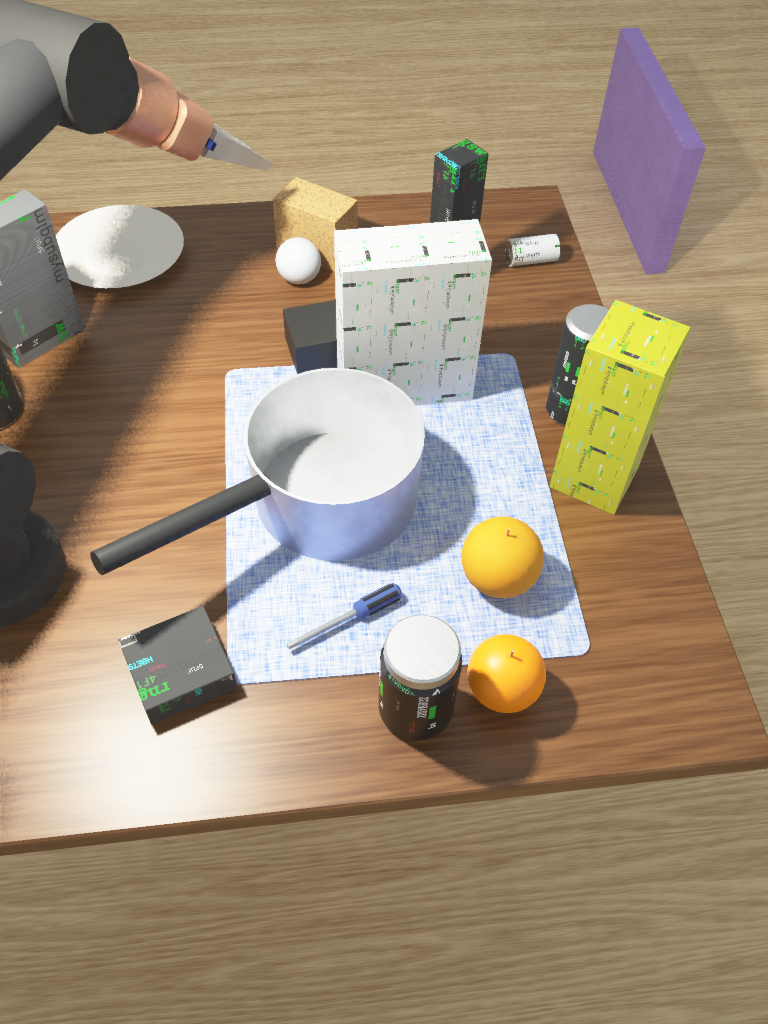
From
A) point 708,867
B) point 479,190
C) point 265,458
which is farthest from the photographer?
point 708,867

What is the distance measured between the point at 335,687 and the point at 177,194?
1.819 m

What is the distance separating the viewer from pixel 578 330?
932mm

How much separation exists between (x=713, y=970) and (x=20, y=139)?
1318 millimetres

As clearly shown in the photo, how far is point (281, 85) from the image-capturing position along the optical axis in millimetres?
2638

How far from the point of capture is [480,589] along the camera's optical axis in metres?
0.875

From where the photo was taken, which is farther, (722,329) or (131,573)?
(722,329)

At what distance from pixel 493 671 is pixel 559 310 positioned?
0.531 meters

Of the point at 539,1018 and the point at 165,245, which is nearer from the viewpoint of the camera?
the point at 165,245

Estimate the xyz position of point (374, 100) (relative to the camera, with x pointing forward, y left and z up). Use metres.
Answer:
(2.603, 0.026, 1.129)

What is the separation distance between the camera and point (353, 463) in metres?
0.989

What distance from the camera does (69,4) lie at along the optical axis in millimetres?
2882

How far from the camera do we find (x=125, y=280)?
1.143 metres

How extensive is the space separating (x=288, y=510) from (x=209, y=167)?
1798mm

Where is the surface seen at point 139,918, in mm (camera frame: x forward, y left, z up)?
(1338, 345, -574)

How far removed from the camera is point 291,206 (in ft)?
3.728

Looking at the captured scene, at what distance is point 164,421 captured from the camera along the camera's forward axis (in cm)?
102.7
